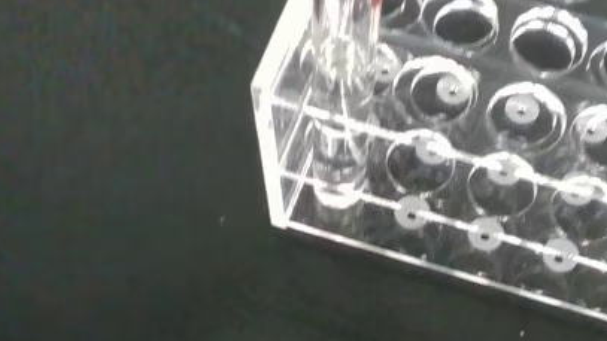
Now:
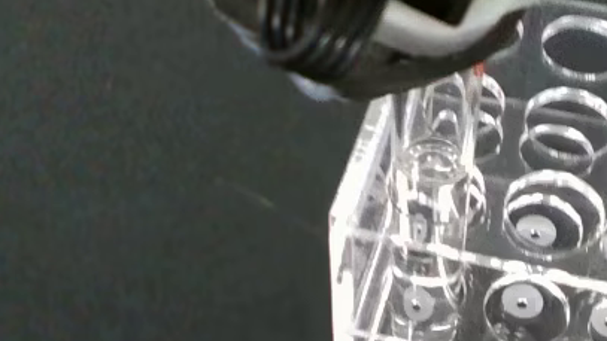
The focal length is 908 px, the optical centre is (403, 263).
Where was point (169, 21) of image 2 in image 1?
out of view
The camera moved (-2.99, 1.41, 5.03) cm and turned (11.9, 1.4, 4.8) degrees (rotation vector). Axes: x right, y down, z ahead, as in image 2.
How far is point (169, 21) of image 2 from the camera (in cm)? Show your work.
In image 1: out of view, so can't triangulate
Depth by eye ≈ 31.2 cm
